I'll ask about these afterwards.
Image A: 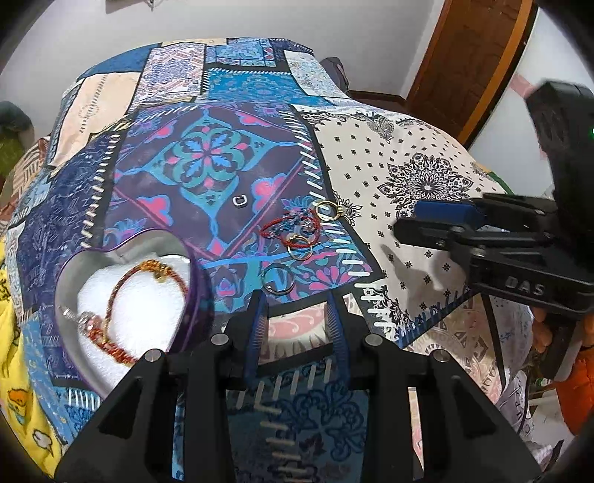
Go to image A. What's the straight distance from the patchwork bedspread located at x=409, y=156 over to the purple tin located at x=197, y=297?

approx 0.261 metres

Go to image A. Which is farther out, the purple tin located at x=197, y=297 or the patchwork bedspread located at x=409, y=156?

The patchwork bedspread, by depth.

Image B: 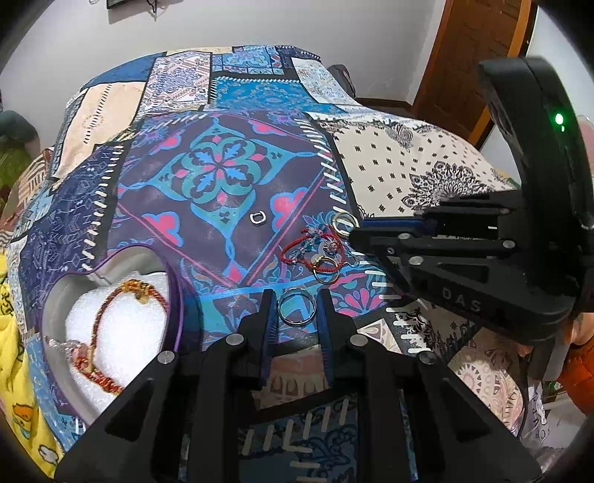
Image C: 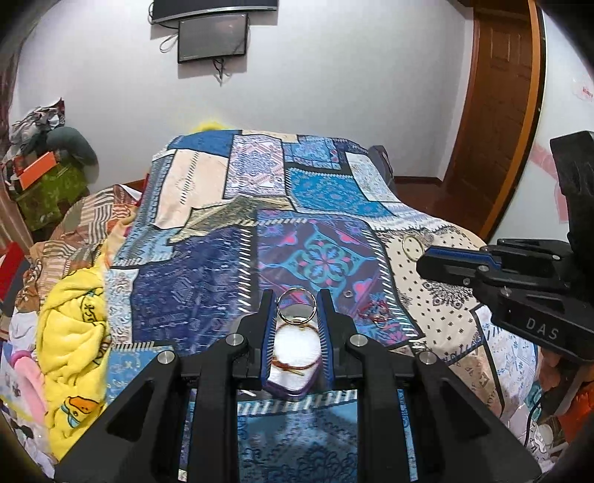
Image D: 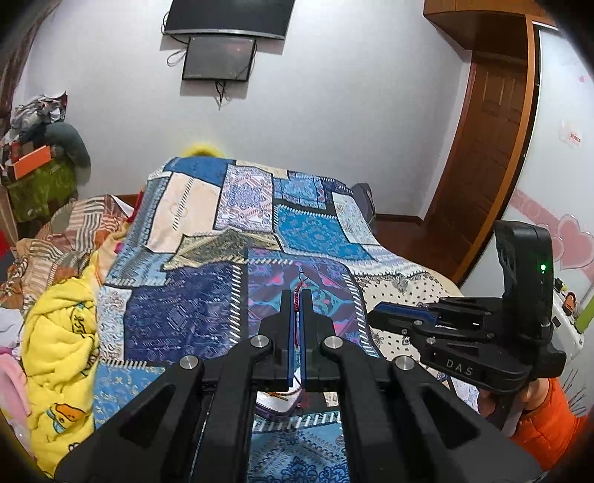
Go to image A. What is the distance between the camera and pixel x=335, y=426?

Pixel x=335, y=426 sits about 0.093 metres away.

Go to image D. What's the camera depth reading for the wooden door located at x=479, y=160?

Looks like 1.406 metres.

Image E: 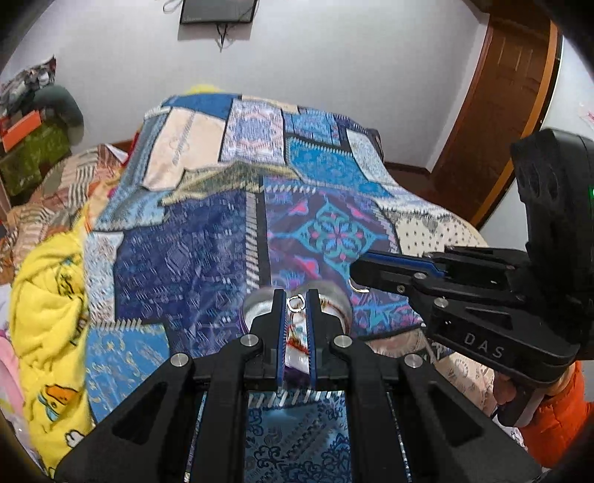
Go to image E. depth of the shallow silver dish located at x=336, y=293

Somewhere near 0.211 metres.

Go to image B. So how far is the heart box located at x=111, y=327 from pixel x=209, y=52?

0.715 metres or so.

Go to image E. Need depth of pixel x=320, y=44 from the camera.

I'd estimate 1.003 metres.

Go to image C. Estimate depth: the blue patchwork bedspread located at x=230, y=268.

0.296 metres or so.

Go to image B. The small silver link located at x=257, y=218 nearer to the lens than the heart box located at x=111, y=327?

No

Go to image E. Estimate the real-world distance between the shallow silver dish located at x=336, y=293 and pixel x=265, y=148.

I get 0.466 metres.

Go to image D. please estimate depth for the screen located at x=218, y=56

It's 0.907 metres away.

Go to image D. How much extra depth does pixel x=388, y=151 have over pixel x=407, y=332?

Estimated 1.518 metres.

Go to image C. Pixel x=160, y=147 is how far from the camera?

Maybe 1.190 metres.

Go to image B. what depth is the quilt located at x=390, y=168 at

The depth is 0.214 metres.

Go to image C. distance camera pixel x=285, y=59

Its depth is about 1.058 metres.

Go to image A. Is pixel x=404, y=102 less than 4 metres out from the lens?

Yes

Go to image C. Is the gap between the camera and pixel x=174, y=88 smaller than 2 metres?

Yes

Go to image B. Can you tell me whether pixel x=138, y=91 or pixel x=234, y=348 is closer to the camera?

Looks like pixel x=234, y=348.

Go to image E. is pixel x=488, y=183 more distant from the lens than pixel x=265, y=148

Yes

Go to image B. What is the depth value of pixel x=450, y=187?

About 0.193 metres.

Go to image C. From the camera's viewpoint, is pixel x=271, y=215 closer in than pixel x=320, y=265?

No

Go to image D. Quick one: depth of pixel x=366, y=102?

I'd say 1.375 metres.

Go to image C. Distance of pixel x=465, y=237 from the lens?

I'd estimate 0.375 metres.

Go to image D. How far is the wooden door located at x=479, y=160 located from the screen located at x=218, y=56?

~2.085 metres

